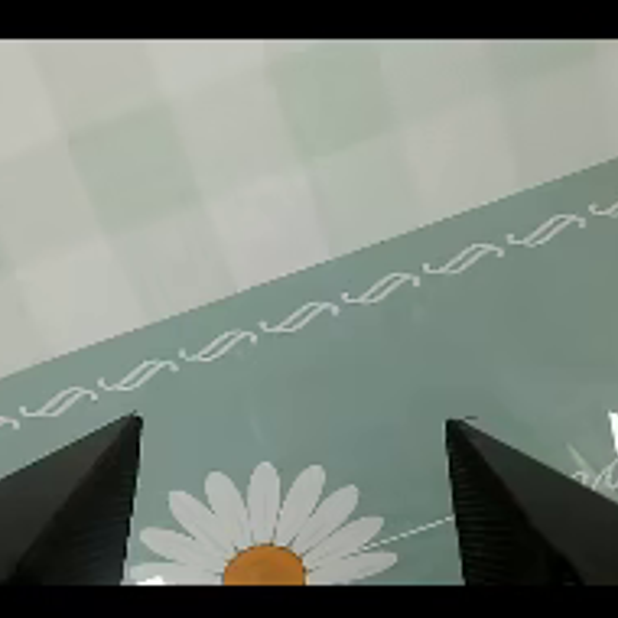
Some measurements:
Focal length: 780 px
- Is the spot at pixel 346,447 out past 6 inches from the camera?
(A) No
(B) Yes
- B
- Which is nearest the camera out of the spot at pixel 580,466 and the spot at pixel 385,112?
(A) the spot at pixel 385,112
(B) the spot at pixel 580,466
- A
- Camera distance of the spot at pixel 590,76?
(A) 24 inches
(B) 12 inches
- B
- If I'm looking through this camera, how far away is the spot at pixel 11,375?
(A) 12 inches
(B) 7 inches
- A
- Find the distance between the spot at pixel 216,229 and the camera.
(A) 12 inches
(B) 19 inches
- A
- Estimate depth: the spot at pixel 346,359.
(A) 13 inches
(B) 8 inches
- A
- Report the point-to-point distance between the spot at pixel 346,359 and the spot at pixel 590,76.
(A) 9 inches
(B) 6 inches
- B
- dist the spot at pixel 385,112 to the spot at pixel 216,229? [inches] Round it.
- 3 inches.
